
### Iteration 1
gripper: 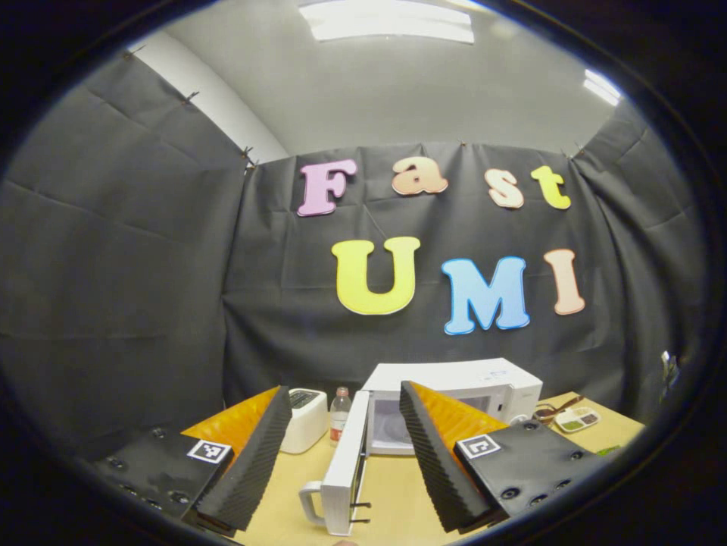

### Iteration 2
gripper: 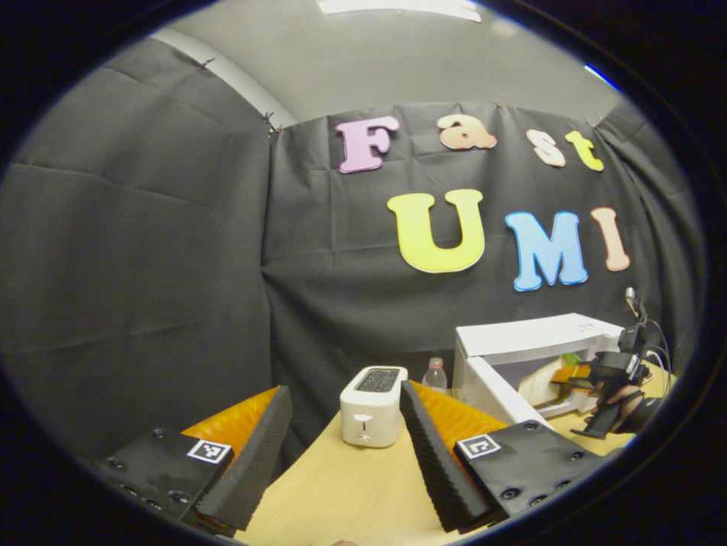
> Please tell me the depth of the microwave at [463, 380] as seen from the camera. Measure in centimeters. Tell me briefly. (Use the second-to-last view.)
Estimated at 50.5 centimeters.
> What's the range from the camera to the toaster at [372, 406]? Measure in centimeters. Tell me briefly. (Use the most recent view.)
Estimated at 42.8 centimeters.

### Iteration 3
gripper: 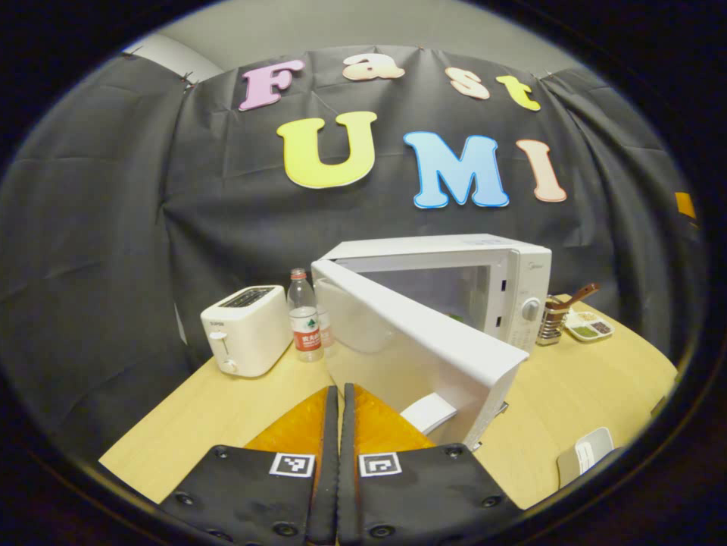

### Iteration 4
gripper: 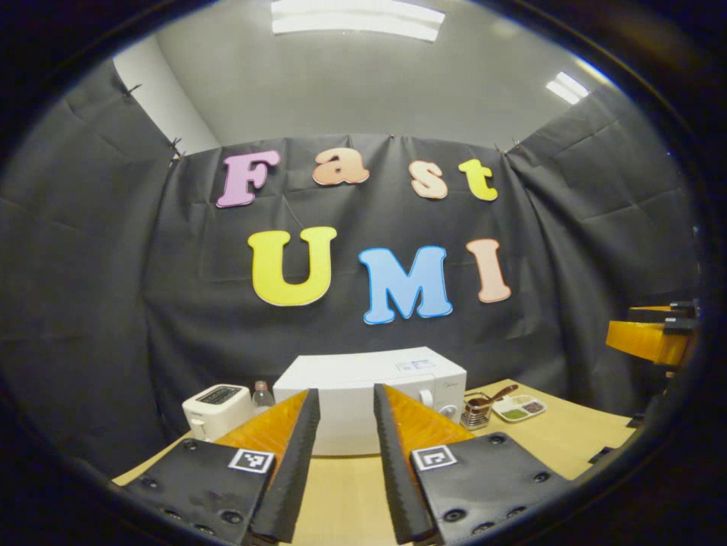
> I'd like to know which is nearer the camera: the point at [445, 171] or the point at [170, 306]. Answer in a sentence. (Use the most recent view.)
The point at [170, 306] is the nearer one.
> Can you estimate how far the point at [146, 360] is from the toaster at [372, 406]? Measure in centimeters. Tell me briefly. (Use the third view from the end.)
Approximately 55.3 centimeters.
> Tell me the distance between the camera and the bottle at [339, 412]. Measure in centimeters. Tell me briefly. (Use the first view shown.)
Maybe 57.1 centimeters.
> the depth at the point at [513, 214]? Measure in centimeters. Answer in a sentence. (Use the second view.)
Its depth is about 77.3 centimeters.
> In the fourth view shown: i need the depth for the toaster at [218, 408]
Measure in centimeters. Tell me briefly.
About 43.7 centimeters.
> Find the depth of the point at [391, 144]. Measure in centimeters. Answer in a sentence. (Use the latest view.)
I'd say 116.8 centimeters.
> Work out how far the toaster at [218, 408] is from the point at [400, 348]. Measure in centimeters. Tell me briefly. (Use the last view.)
About 66.7 centimeters apart.
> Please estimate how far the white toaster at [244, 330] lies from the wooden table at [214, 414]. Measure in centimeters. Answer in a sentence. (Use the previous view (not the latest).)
That's roughly 21.0 centimeters.
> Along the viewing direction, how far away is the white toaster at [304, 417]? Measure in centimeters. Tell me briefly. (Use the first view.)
52.1 centimeters from the camera.
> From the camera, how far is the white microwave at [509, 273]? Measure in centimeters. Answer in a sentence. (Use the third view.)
The camera is 39.1 centimeters from the white microwave at [509, 273].
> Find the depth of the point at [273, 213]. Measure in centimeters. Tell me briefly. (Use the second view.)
Roughly 91.9 centimeters from the viewpoint.
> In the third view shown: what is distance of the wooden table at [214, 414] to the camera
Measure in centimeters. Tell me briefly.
31.6 centimeters, roughly.
